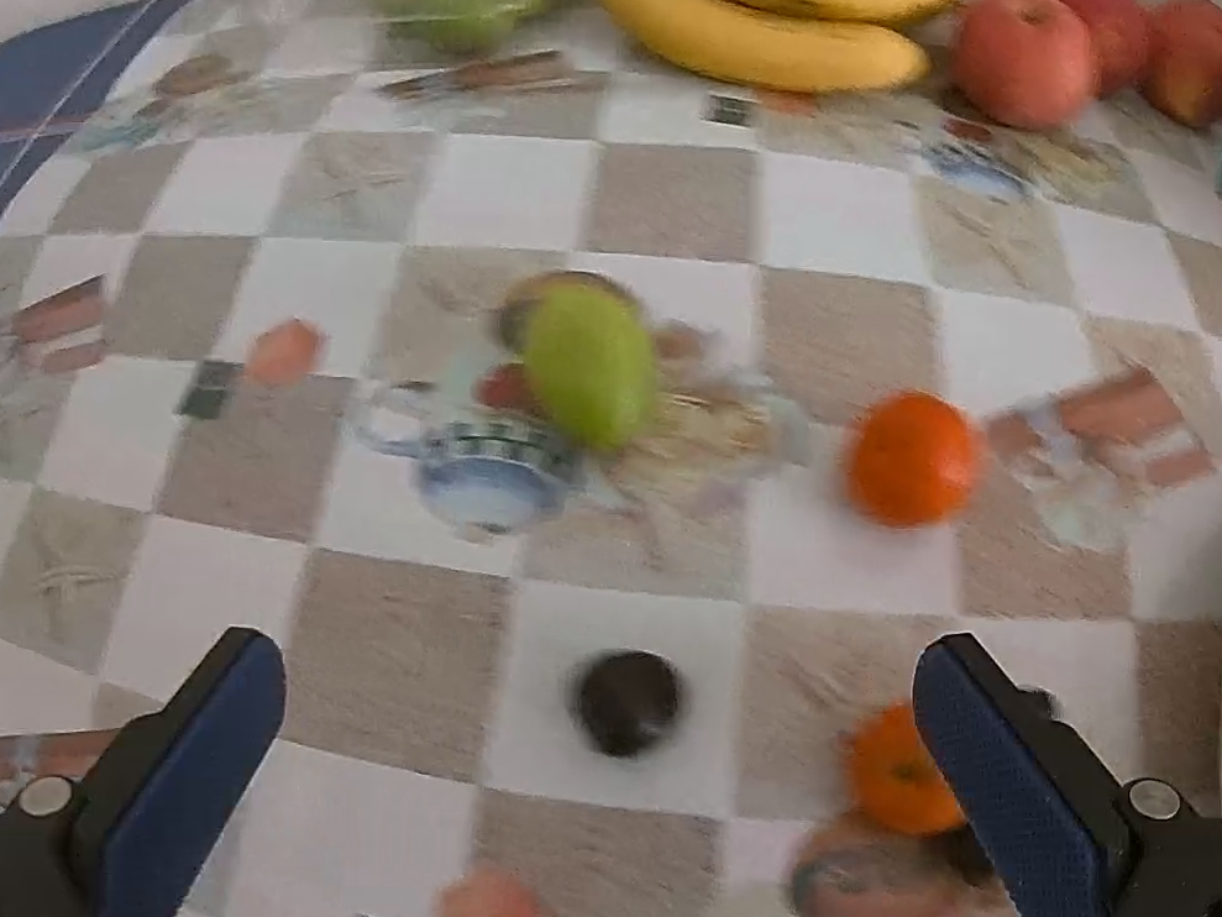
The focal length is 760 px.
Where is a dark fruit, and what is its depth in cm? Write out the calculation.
Pixel: (627, 701)
Endpoints: (568, 705), (687, 705)
Apparent span = 687 − 568 = 119 px
Real span ≈ 3.0 cm
Depth = focal length × real span ÷ apparent span = 760 × 3.0 ÷ 119 = 19.2 cm
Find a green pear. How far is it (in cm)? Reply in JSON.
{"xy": [589, 367], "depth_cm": 21.4}
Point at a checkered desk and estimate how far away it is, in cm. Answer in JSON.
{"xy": [667, 185], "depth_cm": 29.0}
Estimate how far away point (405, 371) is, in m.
0.255
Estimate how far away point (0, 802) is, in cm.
17.5
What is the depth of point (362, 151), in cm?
30.8
